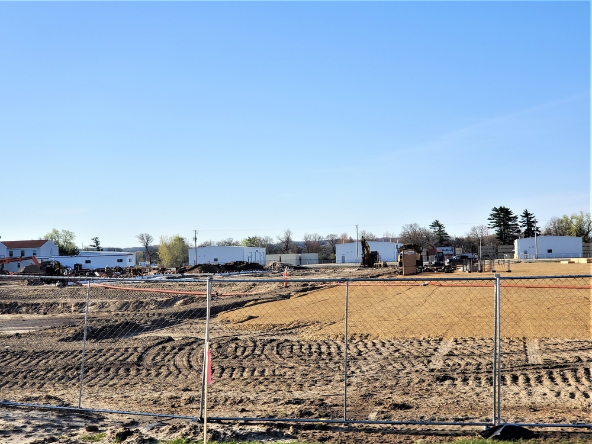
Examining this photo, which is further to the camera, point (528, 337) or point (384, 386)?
point (528, 337)

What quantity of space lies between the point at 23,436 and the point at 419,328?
37.5 feet

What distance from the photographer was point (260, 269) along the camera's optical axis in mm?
73875

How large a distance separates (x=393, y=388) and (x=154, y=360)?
235 inches

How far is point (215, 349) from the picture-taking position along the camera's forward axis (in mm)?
13500

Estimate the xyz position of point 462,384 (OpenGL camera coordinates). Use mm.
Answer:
(3143, -3065, -9703)

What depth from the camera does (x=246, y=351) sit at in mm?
13320

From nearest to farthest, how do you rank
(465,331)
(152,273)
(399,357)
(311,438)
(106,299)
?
1. (311,438)
2. (399,357)
3. (465,331)
4. (106,299)
5. (152,273)

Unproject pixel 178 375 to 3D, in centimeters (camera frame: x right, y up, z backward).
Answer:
(-252, -328, -1102)

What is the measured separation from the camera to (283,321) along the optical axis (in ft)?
60.4

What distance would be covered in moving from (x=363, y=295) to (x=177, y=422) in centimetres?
1773

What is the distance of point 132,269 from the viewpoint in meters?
59.8

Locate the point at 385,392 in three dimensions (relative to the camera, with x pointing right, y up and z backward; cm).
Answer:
(163, -311, -936)

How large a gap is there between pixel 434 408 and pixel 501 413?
1.01 metres

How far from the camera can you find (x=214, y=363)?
12.1 metres

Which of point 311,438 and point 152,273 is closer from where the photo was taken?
point 311,438

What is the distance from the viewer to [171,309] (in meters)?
23.5

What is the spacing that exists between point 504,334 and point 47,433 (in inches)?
463

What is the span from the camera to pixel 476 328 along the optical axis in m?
15.4

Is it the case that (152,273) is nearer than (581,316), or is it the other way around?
(581,316)

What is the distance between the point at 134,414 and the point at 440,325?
10.7m

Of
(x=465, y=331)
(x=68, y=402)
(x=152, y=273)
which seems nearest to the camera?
(x=68, y=402)

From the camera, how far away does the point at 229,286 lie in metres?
39.7
